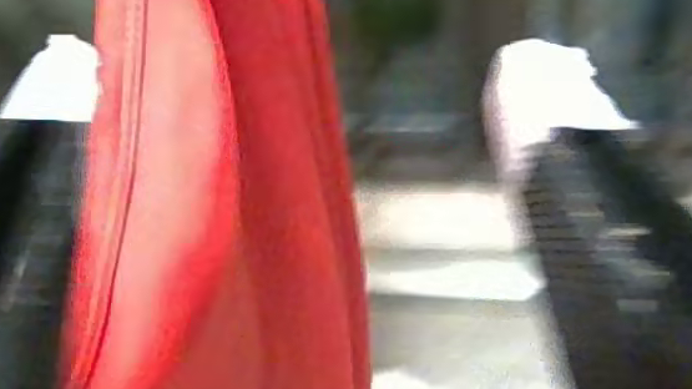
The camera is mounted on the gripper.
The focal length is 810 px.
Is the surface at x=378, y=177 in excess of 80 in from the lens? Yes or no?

no

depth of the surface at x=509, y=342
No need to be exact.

139 cm

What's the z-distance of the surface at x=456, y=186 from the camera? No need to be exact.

123 cm

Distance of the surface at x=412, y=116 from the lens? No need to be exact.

119 cm

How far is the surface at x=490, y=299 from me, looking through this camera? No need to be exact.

142 cm

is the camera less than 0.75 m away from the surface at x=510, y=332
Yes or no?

no

